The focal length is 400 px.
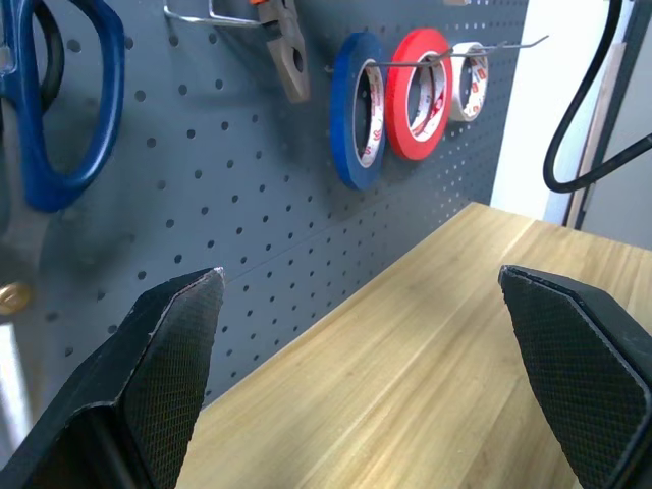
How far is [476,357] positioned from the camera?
0.348 metres

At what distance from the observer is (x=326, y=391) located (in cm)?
31.9

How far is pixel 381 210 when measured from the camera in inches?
17.19

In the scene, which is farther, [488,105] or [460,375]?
[488,105]

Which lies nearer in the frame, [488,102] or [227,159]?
[227,159]

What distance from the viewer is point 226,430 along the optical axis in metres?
0.290

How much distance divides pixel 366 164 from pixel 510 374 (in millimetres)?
214

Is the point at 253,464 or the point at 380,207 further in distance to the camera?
the point at 380,207

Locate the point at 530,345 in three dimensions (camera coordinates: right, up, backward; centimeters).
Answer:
(4.6, -2.2, -8.9)

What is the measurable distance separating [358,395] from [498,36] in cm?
50.3

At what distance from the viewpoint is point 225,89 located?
0.238 meters

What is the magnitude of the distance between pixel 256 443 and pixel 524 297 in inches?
9.62

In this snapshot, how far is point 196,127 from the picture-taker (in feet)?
0.759

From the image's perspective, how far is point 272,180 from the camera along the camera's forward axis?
0.976 feet

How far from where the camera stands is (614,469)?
0.207 ft

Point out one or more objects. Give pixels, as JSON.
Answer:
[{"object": "blue roll", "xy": [359, 106]}]

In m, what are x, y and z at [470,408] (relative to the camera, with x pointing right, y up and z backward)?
(0.111, -0.123, -0.305)

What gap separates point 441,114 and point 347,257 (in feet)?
0.601
